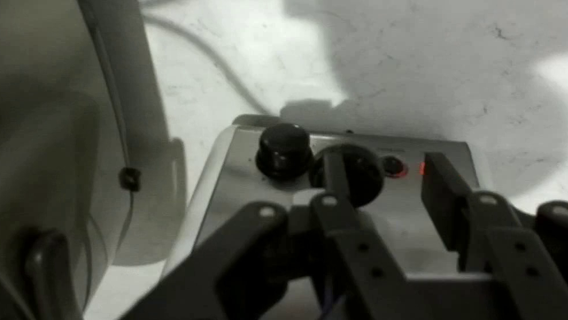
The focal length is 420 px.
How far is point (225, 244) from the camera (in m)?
0.104
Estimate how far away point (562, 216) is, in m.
0.116
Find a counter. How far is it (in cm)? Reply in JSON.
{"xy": [425, 48], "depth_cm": 22.1}
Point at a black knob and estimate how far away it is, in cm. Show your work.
Position in the image: (284, 150)
Endpoints: (284, 122), (284, 182)
Size in pixels = 182 − 122 = 60 px
Real size ≈ 3.0 cm
Depth = focal length × real size ÷ size in pixels = 420 × 3.0 ÷ 60 = 21.0 cm
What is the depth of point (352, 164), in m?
0.200
